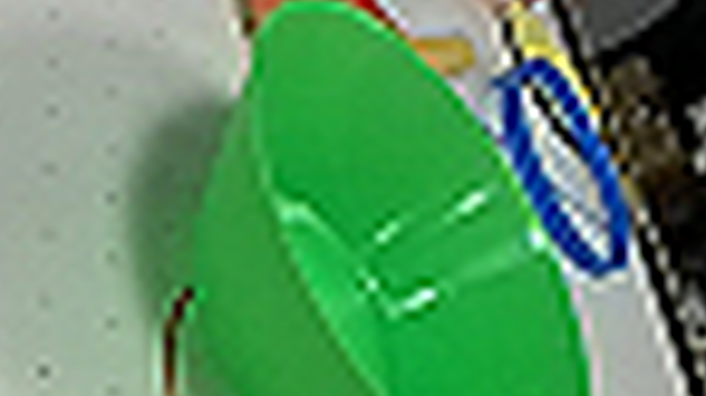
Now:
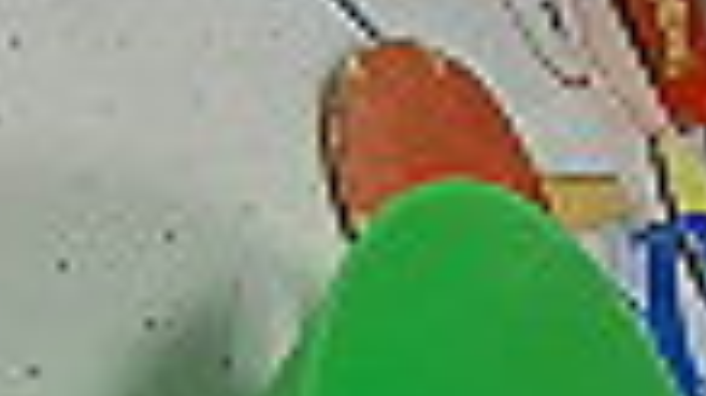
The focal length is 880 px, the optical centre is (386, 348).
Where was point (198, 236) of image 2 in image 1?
[178, 77]
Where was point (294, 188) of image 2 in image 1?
[229, 51]
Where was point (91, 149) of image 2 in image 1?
[107, 25]
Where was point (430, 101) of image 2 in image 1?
out of view
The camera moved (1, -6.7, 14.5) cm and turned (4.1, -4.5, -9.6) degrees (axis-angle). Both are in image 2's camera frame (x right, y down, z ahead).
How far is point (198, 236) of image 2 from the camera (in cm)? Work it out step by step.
Match in image 1: (178, 77)
Lens distortion: small
Without the rotation = (178, 77) rotated by (-4.1, 4.5, 9.6) degrees = (294, 123)
Disparity in y = 123 - 236 = -113 px
Pixels from centre = 123 - 348 = -225 px
Depth = (focal length × move down - pixels from centre × move ahead) / disparity = (880 × (-6.7) - (-225) × 14.5) / (-113) = (-5896 - (-3262.5)) / (-113) = -2633.5 / (-113) = 23.3 cm
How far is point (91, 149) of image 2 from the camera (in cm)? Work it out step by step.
Match in image 1: (107, 25)
Lens distortion: small
Without the rotation = (107, 25) rotated by (-4.1, 4.5, 9.6) degrees = (237, 66)
Disparity in x = 237 - 91 = 146 px
Pixels from centre = 237 - 386 = -149 px
Depth = (focal length × move right - pixels from centre × move ahead) / disparity = (880 × 1 - (-149) × 14.5) / 146 = (880 - (-2160.5)) / 146 = 3040.5 / 146 = 20.8 cm
